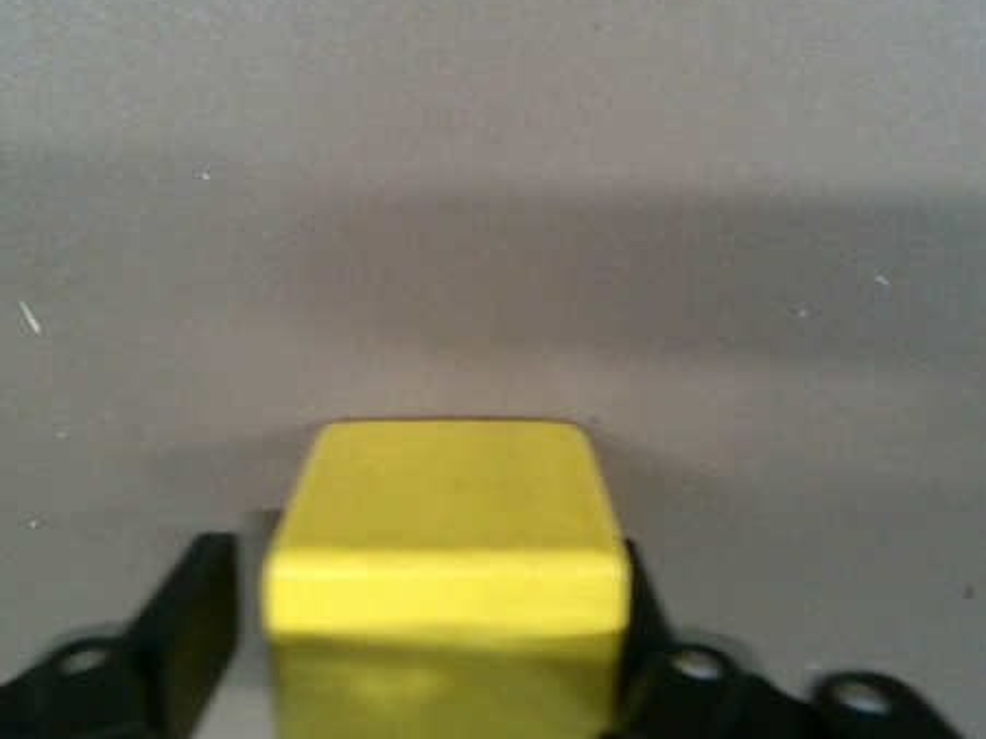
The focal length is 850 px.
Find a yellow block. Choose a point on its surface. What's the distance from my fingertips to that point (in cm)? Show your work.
Where the fingertips would meet: at (421, 578), depth ≈ 16.4 cm
Yellow block: at (444, 573), depth ≈ 11.5 cm
Forward = object depth - fingertip depth = 11.5 - 16.4 = -4.9 cm
Right of the fingertips ≈ 0.6 cm
Down from the fingertips ≈ -1.8 cm
Straight-line distance = √(forward² + right² + down²) = √((-4.9)² + 0.6² + (-1.8)²) = 5.3 cm
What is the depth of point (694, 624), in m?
0.173
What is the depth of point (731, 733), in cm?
10.0
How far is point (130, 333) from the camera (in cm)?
16.0
